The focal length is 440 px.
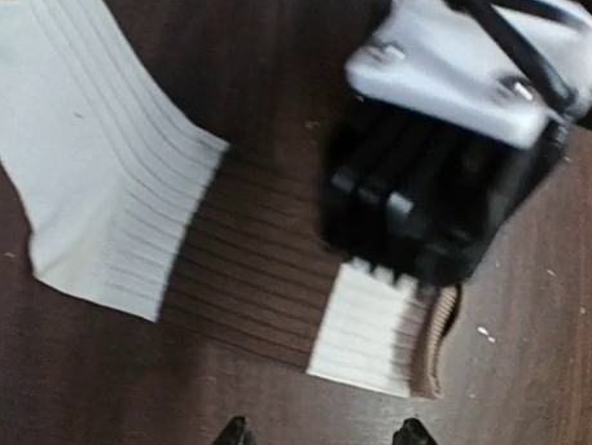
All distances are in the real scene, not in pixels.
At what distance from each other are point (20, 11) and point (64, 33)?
31mm

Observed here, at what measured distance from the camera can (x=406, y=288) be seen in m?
0.18

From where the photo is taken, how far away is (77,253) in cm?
16.3

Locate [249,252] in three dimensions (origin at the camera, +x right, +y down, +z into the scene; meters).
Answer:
(-0.019, 0.012, 0.175)

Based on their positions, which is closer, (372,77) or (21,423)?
(372,77)

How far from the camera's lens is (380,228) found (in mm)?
70

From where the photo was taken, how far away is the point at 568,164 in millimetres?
209

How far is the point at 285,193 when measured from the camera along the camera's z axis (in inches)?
7.07

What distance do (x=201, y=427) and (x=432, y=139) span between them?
0.15 metres

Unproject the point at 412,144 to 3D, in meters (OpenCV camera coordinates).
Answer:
(0.019, -0.013, 0.068)

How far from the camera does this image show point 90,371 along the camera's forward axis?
15.9 centimetres

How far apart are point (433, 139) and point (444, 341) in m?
0.14

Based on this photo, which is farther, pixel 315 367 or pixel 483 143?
pixel 315 367

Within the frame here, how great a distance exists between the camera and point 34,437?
0.15m

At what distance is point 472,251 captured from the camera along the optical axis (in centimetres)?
6.7

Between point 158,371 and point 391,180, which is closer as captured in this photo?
point 391,180

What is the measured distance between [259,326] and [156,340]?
43 mm

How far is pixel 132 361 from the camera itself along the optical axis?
163 millimetres

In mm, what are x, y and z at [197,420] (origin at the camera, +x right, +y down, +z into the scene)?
(-41, 81, 164)

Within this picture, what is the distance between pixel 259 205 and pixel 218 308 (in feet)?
0.15

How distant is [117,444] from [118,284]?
0.07 m
